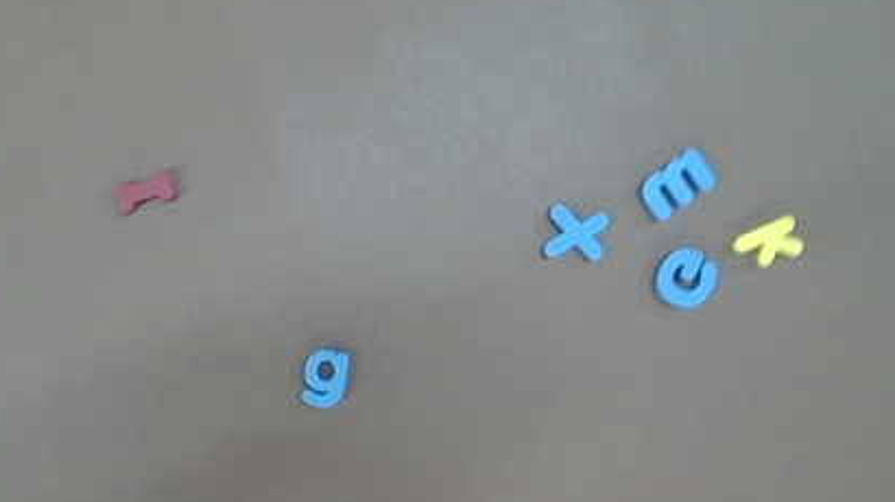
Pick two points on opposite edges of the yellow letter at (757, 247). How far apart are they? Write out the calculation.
Physical span ≈ 3.5 cm
Endpoints: (736, 255), (796, 235)
Span in the image = √((796 − 736)² + (255 − 235)²) = 63 px
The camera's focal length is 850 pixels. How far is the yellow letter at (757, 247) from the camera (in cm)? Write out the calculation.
Depth = focal length × physical span / span in the image = 850 × 3.5 / 63 = 47.2 cm
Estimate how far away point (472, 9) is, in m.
0.452
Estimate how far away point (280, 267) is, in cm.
47.7
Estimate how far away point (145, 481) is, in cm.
50.0
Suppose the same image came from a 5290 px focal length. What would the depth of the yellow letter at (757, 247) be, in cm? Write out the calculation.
Depth = focal length × physical span / span in the image = 5290 × 3.5 / 63 = 293.9 cm
